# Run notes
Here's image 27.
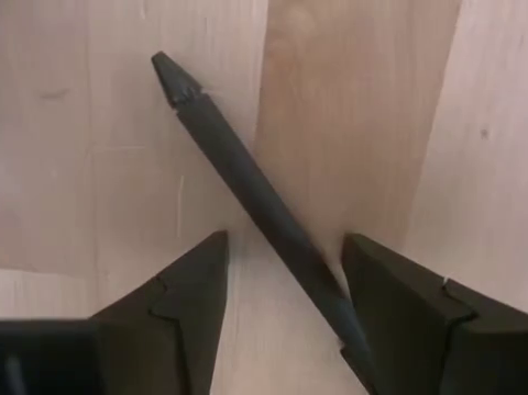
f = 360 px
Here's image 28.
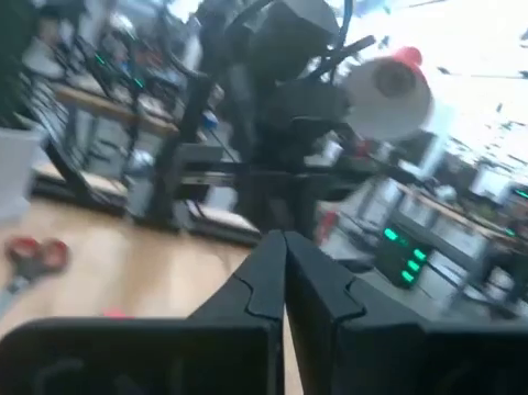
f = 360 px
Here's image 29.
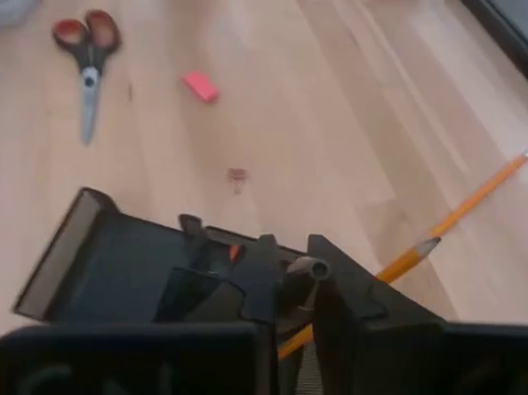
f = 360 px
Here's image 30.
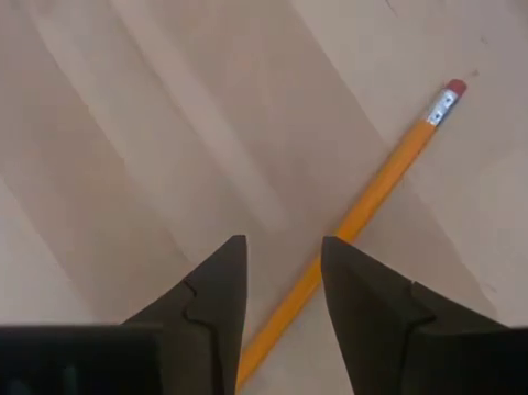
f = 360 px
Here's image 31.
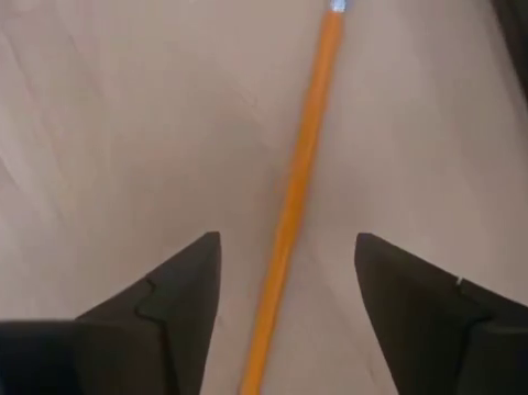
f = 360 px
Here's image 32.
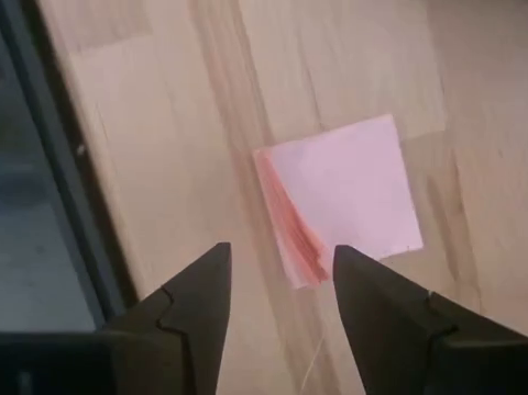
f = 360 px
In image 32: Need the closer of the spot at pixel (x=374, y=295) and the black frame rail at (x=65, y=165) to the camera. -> the spot at pixel (x=374, y=295)
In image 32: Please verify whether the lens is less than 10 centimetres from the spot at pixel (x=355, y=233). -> nope
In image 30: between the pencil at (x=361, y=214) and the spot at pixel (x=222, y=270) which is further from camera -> the pencil at (x=361, y=214)
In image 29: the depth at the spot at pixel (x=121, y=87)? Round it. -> around 40 centimetres
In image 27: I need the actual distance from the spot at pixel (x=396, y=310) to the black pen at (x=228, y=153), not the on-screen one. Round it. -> around 5 centimetres
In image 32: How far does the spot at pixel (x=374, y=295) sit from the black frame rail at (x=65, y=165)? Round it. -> around 17 centimetres
